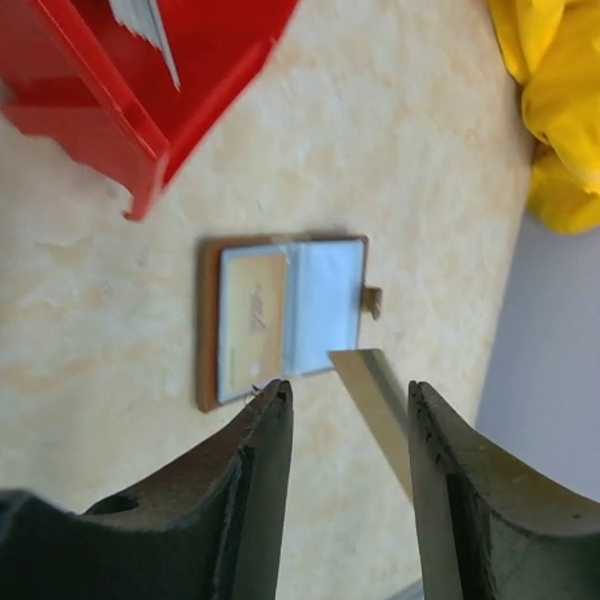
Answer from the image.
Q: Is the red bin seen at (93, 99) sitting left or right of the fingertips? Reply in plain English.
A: To bring the tool in line with the red bin, nudge it left.
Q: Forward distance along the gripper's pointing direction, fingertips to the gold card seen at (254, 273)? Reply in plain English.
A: Along where the gripper points, the separation between its tips and the gold card is 16.8 centimeters.
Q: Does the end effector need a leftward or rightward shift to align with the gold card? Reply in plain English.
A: With the gripper as reference, the gold card sits to the left.
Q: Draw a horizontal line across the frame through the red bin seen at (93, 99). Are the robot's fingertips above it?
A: No.
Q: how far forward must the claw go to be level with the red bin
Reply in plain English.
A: In the pointing direction, the distance still to close between the jaws and the red bin is 9.5 centimeters.
